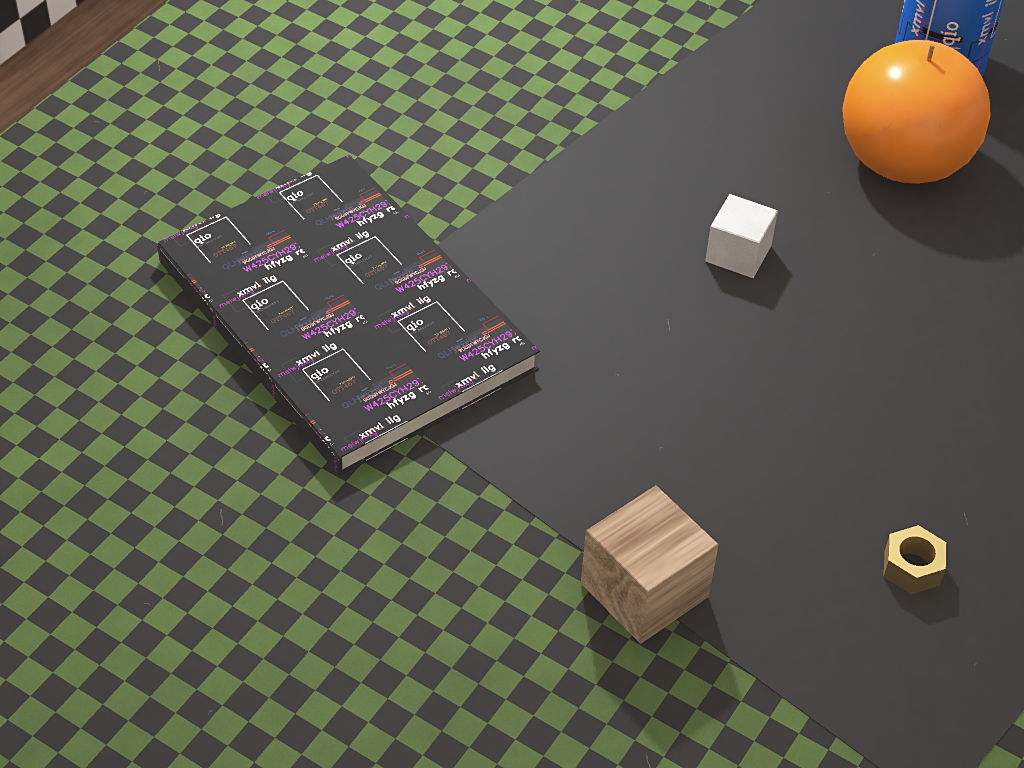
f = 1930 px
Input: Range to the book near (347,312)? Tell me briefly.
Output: About 959 millimetres from the camera.
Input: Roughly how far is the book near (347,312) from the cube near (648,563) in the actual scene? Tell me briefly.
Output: approx 220 millimetres
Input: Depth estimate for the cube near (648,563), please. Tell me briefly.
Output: 832 millimetres.
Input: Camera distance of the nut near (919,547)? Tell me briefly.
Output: I'd say 885 millimetres.
